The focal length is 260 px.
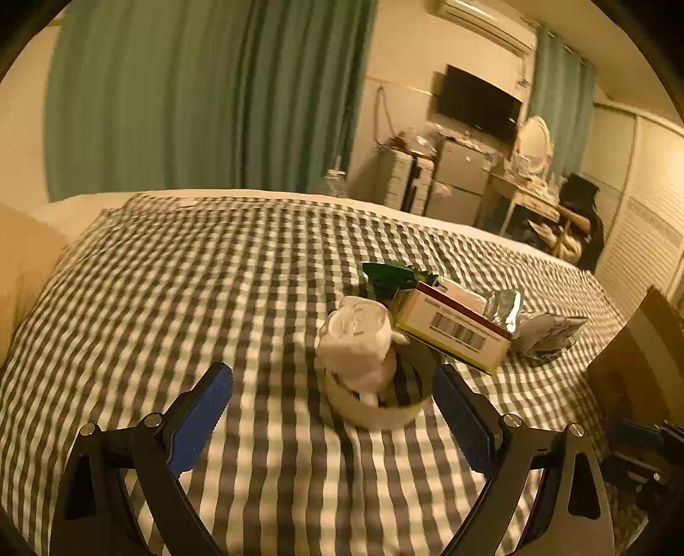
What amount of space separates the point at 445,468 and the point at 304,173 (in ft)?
6.752

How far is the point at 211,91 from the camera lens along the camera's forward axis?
3.778 ft

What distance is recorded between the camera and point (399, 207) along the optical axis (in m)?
1.585

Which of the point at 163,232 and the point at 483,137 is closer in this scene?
the point at 163,232

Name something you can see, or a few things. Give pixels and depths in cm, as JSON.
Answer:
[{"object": "white wad", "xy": [359, 342], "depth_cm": 14.3}, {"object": "carton", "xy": [454, 329], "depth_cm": 14.0}, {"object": "tape roll", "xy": [375, 410], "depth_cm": 15.1}, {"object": "foil pack", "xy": [505, 309], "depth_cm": 22.9}, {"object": "green packet", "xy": [390, 275], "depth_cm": 23.6}, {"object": "bed", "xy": [179, 274], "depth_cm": 24.9}]

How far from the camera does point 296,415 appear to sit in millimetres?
163

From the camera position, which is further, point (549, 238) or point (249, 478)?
point (549, 238)

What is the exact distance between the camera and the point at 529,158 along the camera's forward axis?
1525 millimetres

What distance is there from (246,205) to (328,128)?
5.600ft

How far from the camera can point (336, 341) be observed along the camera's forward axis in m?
0.147

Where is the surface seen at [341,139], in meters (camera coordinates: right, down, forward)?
(0.074, -1.142, 1.728)

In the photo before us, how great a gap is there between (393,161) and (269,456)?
162.8cm

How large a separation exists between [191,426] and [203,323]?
0.154 m

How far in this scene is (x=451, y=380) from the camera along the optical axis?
0.093 metres

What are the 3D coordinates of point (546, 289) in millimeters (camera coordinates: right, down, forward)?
(371, -5, 343)

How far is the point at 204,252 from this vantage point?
0.280 meters

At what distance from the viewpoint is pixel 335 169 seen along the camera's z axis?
1846 mm

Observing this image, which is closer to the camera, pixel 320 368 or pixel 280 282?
pixel 320 368
